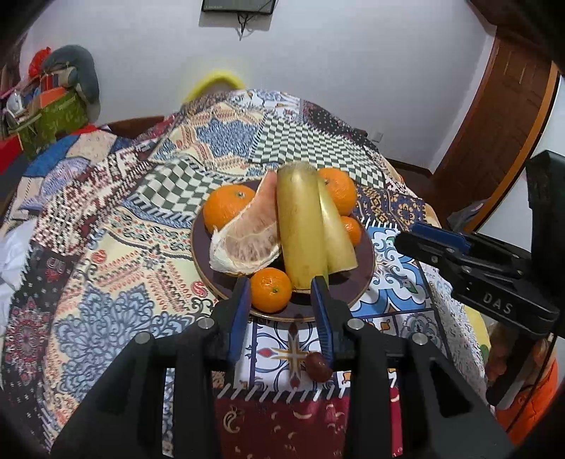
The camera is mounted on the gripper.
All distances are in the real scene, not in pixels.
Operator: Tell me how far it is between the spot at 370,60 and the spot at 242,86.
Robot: 0.887 m
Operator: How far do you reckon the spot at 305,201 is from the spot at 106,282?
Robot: About 0.193 m, straight-line.
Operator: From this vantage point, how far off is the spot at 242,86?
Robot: 1.124 m or so.
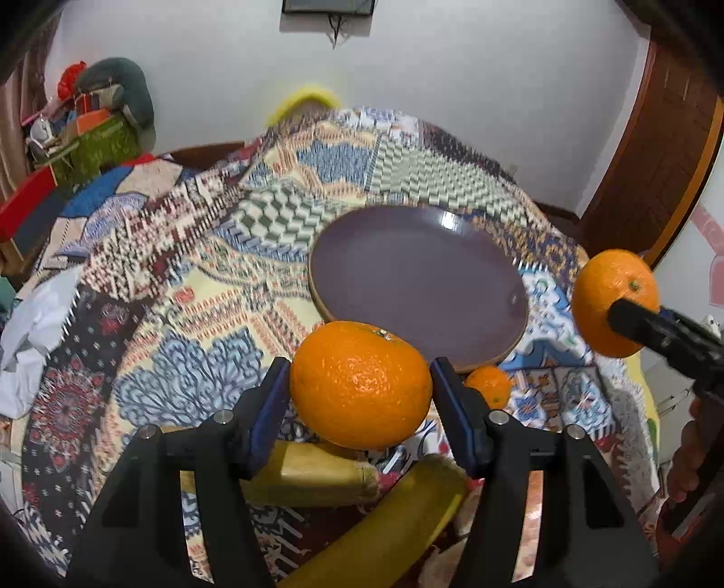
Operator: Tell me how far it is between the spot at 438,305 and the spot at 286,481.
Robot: 0.173 m
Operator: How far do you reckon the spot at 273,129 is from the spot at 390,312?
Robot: About 0.592 m, straight-line.
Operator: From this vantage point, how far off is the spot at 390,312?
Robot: 0.211 m or so.
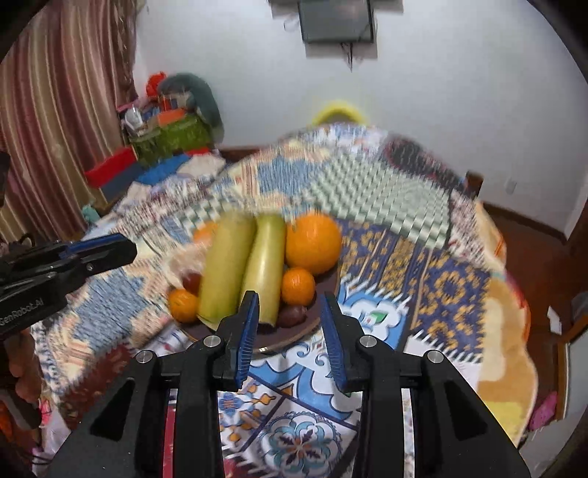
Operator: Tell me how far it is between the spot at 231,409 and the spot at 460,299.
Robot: 0.265 m
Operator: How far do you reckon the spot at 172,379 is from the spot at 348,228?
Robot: About 0.288 m, straight-line.
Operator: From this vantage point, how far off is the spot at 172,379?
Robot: 0.063 m or so.
